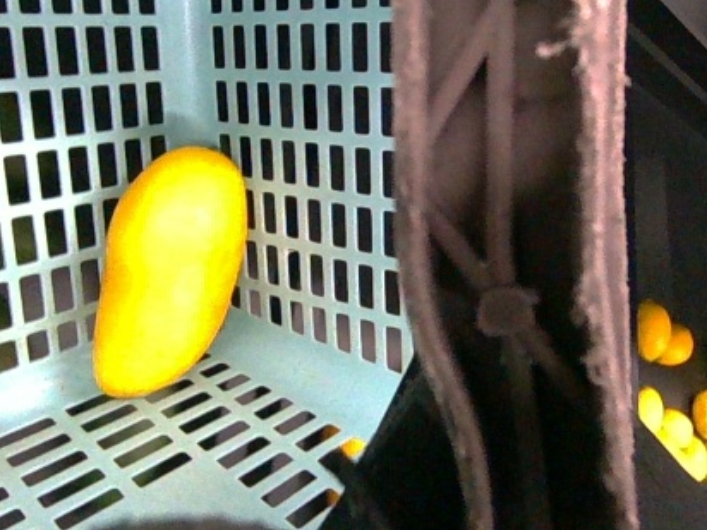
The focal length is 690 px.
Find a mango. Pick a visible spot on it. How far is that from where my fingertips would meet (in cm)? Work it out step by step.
Where the fingertips would meet: at (479, 319), depth ≈ 10.2 cm
Mango: at (167, 270), depth ≈ 29.8 cm
Ahead = object depth - fingertip depth = 29.8 - 10.2 = 19.6 cm
Right of the fingertips ≈ -11.9 cm
Down from the fingertips ≈ 2.0 cm
Straight-line distance = √(ahead² + right² + down²) = √(19.6² + (-11.9)² + 2.0²) = 23.0 cm
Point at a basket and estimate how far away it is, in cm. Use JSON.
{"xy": [285, 81], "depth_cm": 31.4}
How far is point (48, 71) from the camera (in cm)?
30.1
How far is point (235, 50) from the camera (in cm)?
33.1
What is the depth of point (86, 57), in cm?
31.3
